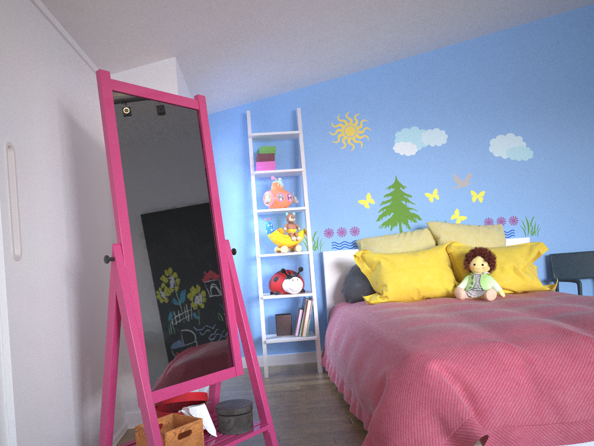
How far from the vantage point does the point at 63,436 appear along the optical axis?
1808 mm

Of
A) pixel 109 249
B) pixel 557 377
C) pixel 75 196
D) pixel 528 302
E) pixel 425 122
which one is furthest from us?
pixel 425 122

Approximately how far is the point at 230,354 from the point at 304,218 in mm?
1993

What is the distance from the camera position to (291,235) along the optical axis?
3724mm

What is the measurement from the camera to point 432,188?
13.4ft

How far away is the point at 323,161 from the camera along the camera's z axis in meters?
4.02

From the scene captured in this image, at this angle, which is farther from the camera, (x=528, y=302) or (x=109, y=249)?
(x=528, y=302)

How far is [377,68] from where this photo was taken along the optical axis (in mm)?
4090

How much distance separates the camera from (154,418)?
65.9 inches

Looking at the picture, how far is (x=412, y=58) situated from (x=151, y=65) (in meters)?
2.14

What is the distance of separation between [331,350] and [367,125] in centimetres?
173

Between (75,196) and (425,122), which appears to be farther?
(425,122)

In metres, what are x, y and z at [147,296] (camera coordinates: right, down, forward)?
(-0.51, 0.25, 1.84)

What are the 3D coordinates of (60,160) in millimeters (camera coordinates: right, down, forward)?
(-882, -231, 2023)

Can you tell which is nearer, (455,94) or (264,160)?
(264,160)

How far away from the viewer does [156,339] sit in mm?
1832

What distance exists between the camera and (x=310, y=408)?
2771mm

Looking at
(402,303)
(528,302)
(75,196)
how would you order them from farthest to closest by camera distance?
(402,303) → (528,302) → (75,196)

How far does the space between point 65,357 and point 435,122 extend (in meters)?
3.14

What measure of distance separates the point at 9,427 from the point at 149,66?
186cm

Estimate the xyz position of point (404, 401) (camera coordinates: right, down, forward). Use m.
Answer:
(0.37, 0.61, 1.82)

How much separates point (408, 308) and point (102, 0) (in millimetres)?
2053

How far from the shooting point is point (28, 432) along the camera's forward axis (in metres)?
1.55
